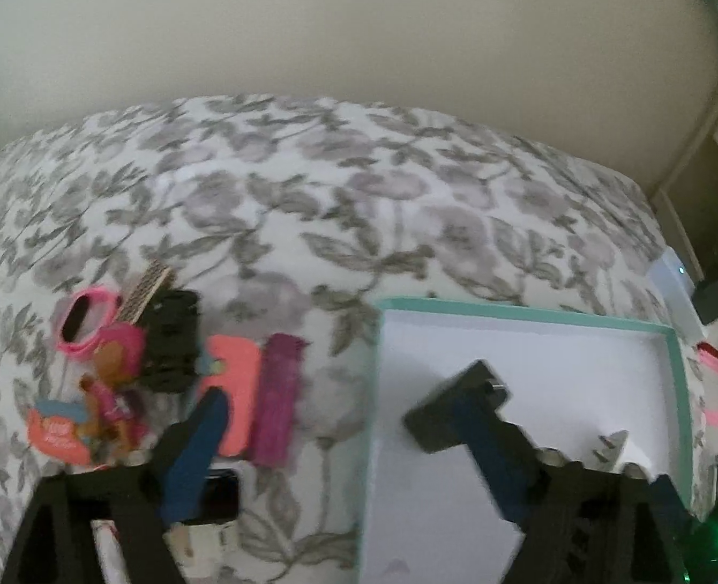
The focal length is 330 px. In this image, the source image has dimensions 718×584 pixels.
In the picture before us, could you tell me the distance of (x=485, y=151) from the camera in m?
0.326

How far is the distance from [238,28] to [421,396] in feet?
1.510

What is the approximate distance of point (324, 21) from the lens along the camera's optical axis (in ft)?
0.982

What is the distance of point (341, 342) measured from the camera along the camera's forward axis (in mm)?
209

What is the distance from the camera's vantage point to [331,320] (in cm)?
21.6

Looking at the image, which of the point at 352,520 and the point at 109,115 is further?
the point at 109,115

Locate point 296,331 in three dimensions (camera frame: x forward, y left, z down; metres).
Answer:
(0.210, 0.040, 0.025)

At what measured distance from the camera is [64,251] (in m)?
0.225

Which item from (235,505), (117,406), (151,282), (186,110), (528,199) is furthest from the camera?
(186,110)

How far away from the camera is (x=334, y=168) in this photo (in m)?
0.288

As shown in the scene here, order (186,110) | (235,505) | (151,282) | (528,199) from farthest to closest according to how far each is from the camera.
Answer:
(186,110) → (528,199) → (151,282) → (235,505)

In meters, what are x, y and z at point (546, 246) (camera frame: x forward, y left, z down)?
(0.260, -0.169, -0.041)

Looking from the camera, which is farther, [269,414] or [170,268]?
[170,268]

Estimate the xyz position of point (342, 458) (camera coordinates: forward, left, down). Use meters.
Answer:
(0.174, 0.009, 0.096)

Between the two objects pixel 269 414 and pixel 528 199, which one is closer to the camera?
pixel 269 414

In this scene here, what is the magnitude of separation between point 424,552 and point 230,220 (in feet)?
0.900

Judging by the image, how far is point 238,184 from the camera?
270mm

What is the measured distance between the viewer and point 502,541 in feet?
0.483

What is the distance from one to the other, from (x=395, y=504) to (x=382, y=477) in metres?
0.019

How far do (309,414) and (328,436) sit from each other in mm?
18

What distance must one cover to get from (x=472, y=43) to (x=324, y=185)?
277mm

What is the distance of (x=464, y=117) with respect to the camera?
390mm

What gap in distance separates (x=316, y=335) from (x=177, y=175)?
220mm
